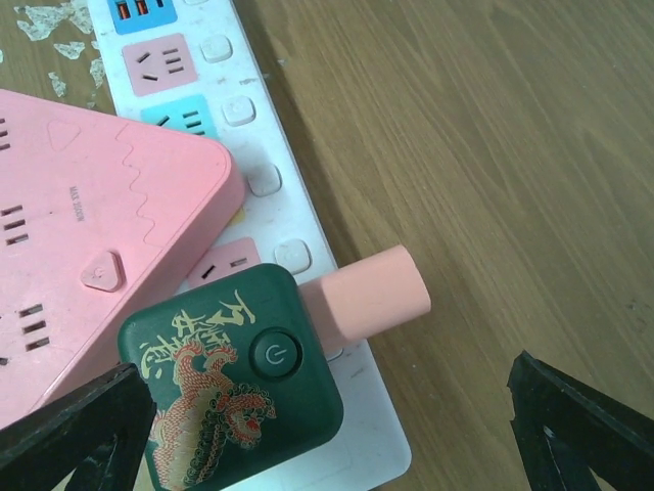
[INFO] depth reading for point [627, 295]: 0.223 m
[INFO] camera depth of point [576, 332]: 0.215 m
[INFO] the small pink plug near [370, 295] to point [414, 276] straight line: 0.017 m
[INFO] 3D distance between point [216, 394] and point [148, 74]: 0.177 m
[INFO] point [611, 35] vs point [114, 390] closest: point [114, 390]
